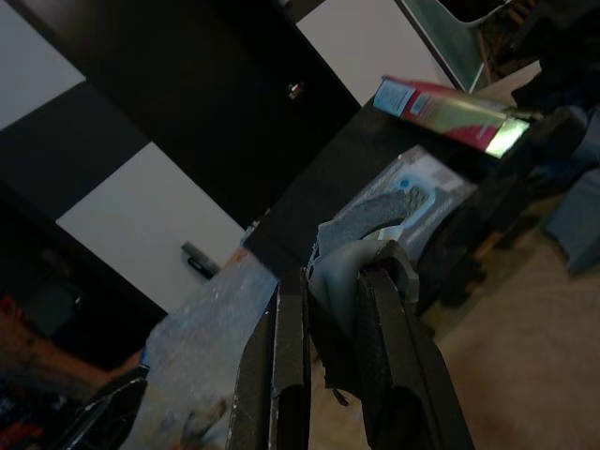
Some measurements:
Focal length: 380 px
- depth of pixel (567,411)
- 133 mm
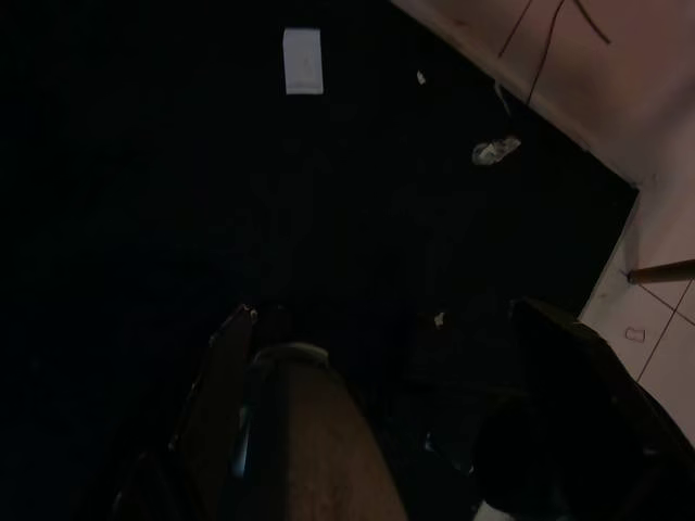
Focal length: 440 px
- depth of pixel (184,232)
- 613 mm
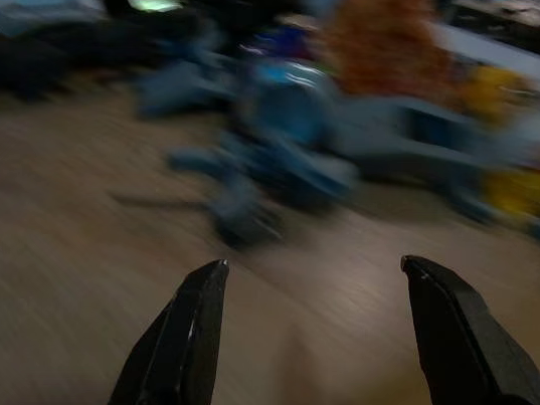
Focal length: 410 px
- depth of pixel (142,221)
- 179 mm
